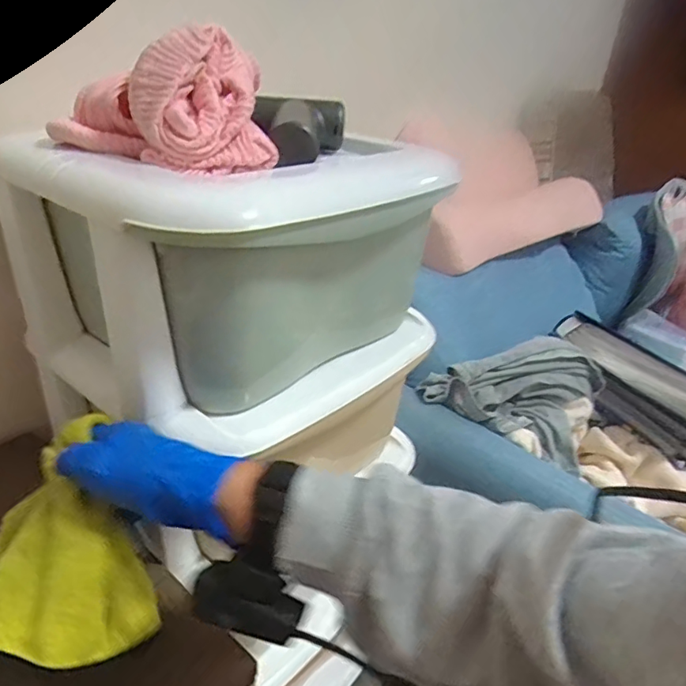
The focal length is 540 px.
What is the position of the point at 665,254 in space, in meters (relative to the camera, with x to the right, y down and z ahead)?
(0.699, -0.191, 1.166)

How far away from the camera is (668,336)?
1112 mm

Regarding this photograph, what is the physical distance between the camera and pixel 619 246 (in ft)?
3.631

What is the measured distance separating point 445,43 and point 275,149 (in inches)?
40.66

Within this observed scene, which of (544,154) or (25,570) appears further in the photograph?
(544,154)

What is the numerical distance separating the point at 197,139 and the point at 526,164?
96.3cm

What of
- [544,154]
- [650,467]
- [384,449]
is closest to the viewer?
[384,449]

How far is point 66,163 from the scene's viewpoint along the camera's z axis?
15.43 inches

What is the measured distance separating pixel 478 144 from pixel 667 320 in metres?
0.560

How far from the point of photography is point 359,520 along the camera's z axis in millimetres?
311

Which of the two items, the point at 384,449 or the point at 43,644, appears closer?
the point at 43,644

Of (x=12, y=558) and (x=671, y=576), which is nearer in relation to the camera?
(x=671, y=576)

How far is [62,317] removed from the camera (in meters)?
0.510

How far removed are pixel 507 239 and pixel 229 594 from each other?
1.184m

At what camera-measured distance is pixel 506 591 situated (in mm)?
262

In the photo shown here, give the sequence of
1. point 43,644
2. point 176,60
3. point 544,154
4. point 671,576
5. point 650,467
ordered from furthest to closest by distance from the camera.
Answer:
1. point 544,154
2. point 650,467
3. point 176,60
4. point 43,644
5. point 671,576

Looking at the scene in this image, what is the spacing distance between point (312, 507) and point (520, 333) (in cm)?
75.0

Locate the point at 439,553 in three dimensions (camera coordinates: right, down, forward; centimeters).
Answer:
(5.3, 11.7, 29.9)

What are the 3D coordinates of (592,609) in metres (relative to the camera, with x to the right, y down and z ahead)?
(0.109, 0.117, 0.235)

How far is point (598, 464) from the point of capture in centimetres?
82.5

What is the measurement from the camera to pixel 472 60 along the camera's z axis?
113.6cm

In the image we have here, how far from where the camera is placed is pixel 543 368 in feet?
2.574

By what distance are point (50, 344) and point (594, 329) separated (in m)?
0.799
